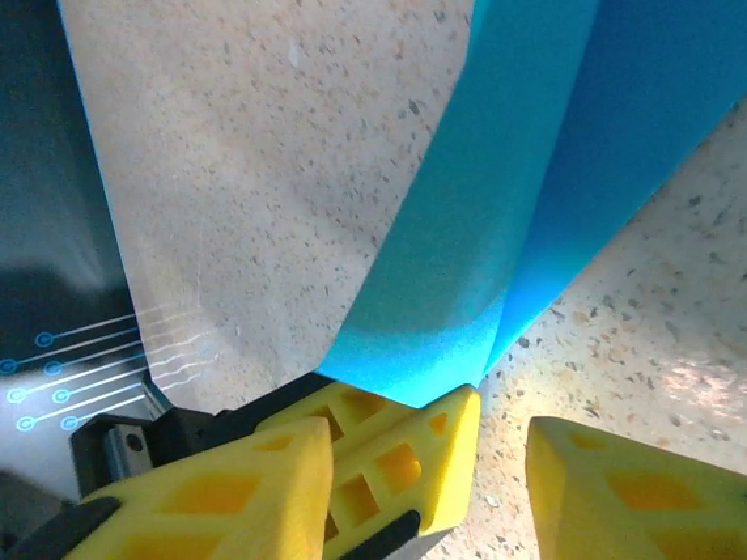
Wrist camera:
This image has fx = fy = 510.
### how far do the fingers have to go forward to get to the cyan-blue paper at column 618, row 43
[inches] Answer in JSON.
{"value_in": 1.6}

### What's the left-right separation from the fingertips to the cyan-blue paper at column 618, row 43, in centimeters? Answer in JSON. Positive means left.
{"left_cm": -3.7}

